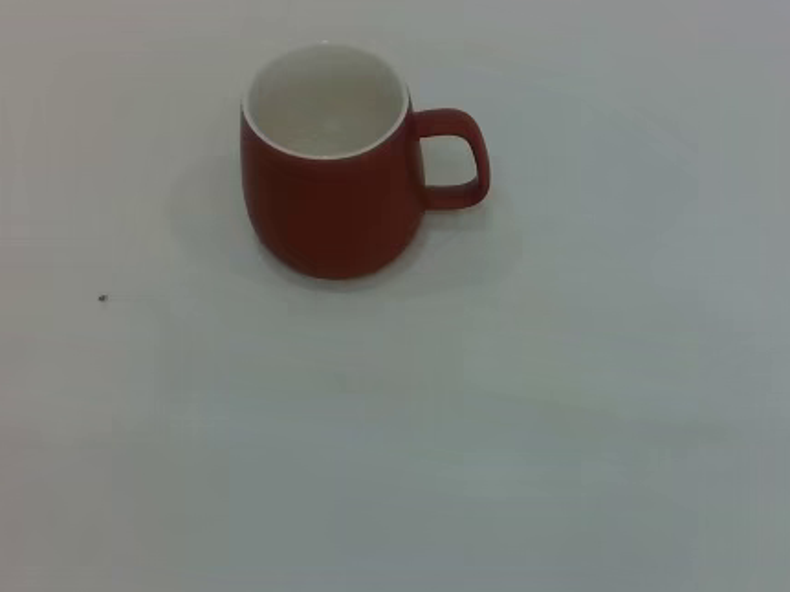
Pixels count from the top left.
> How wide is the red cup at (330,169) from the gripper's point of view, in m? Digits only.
0.098
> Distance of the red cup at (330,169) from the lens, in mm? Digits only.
498
